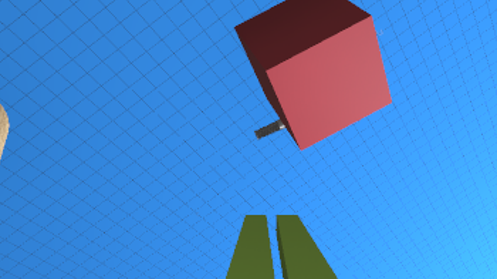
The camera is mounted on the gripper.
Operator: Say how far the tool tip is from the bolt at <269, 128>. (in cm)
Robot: 11.4 cm
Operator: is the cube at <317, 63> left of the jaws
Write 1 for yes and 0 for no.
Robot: 0
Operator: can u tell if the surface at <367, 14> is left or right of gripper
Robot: right
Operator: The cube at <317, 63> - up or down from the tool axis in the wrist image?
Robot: up
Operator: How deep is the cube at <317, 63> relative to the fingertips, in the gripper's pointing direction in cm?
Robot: 6.0 cm
